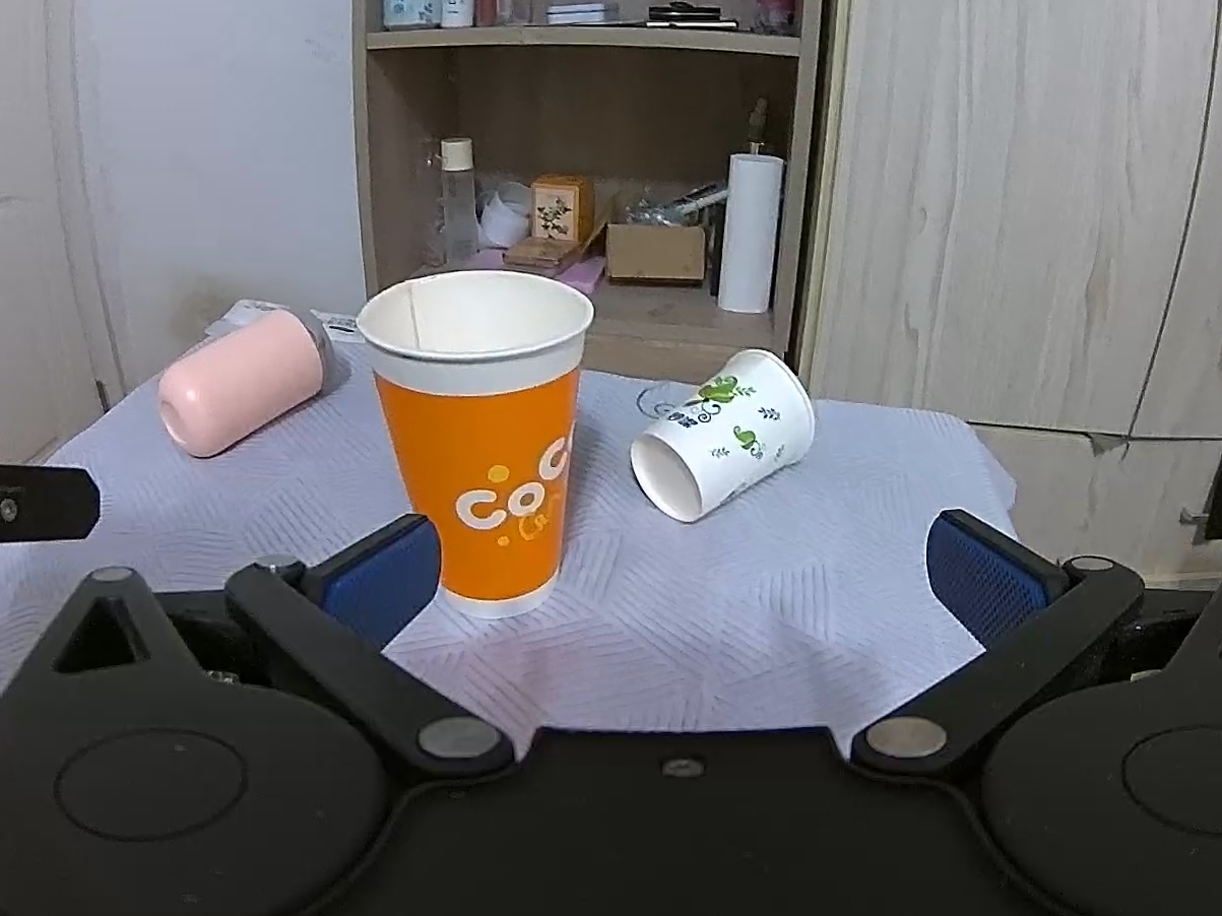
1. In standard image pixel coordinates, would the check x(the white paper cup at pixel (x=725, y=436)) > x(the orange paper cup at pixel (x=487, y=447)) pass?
Yes.
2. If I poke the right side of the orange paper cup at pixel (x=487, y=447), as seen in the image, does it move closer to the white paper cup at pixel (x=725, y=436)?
No.
